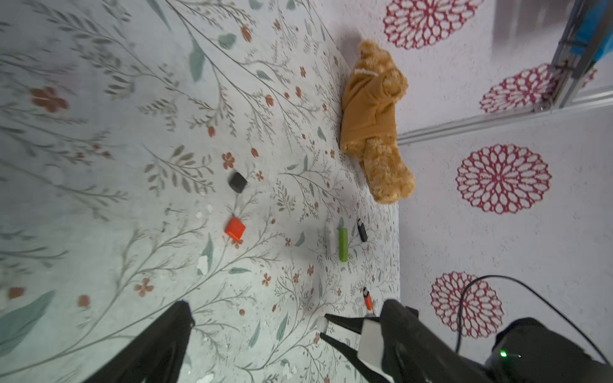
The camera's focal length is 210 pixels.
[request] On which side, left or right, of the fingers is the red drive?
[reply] Right
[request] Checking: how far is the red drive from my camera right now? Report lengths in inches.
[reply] Around 18.9 in
